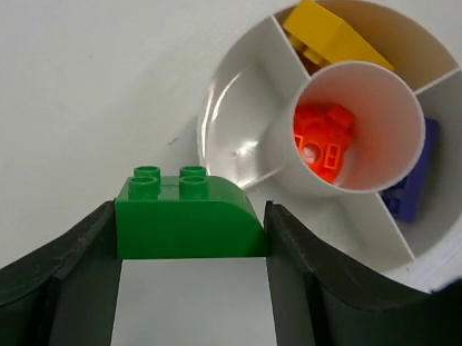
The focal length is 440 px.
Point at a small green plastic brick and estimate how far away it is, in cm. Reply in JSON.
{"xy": [194, 214], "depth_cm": 12.9}
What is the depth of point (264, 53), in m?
0.27
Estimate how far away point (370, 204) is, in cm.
23.3
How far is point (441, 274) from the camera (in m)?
0.31
